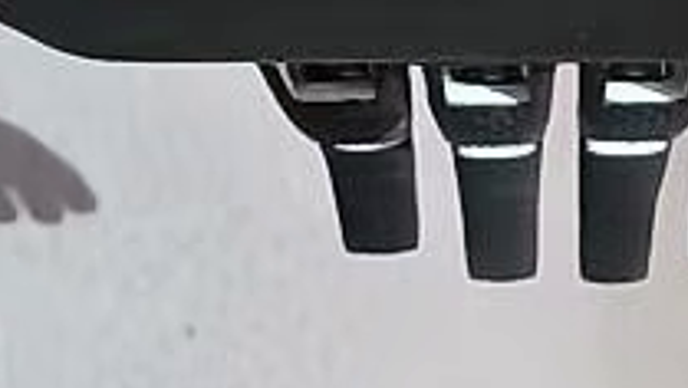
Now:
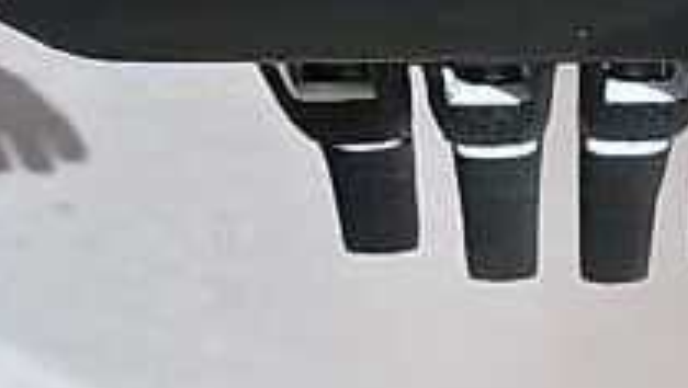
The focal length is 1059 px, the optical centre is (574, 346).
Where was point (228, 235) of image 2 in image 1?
[338, 353]
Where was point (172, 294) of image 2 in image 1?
out of view
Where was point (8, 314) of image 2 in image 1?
out of view
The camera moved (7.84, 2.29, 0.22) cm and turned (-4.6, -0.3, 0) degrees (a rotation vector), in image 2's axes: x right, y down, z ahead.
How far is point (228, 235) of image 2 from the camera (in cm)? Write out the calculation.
Match in image 1: (338, 353)
Lens distortion: small
With the camera's turn undone = (338, 353) rotated by (4.6, 0.3, 0) degrees = (343, 268)
Shift in x = 343 - 228 = 115 px
Pixels from centre = 343 - 574 = -231 px
Depth = (focal length * move right - pixels from centre * move ahead) / shift = (1059 * 7.84 - (-231) * 0.22) / 115 = (8302.56 - (-50.82)) / 115 = 8353.38 / 115 = 72.6 cm
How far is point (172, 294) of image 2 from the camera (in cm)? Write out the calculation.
Match in image 1: out of view, so can't triangulate
Estimated depth: about 70.6 cm
